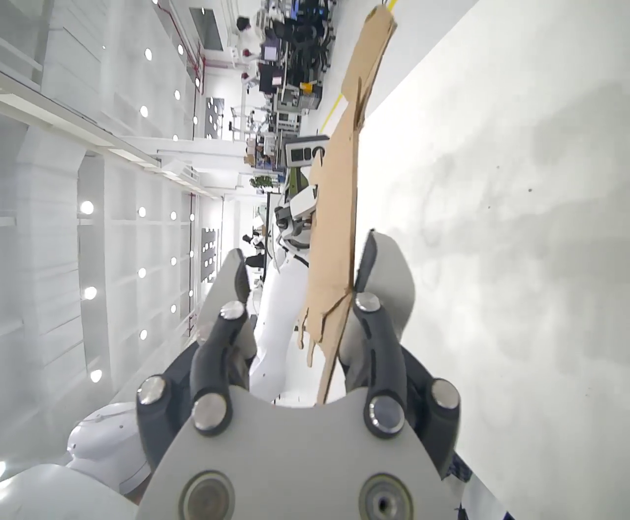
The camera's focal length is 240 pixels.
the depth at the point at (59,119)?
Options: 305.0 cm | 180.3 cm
305.0 cm
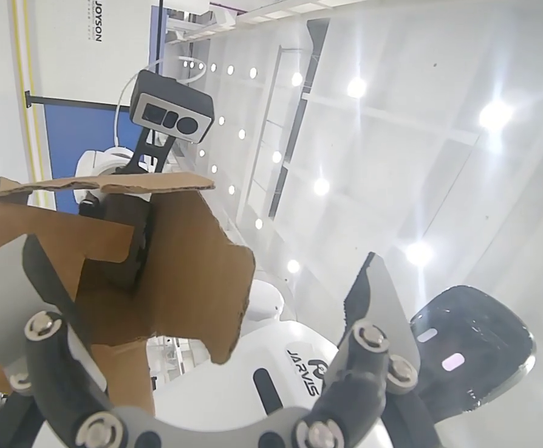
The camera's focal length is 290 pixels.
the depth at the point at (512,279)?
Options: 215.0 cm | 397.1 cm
397.1 cm
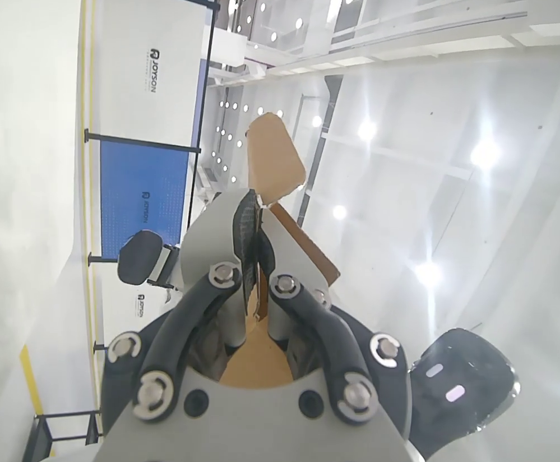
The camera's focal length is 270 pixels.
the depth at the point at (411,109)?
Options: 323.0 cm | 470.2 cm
470.2 cm
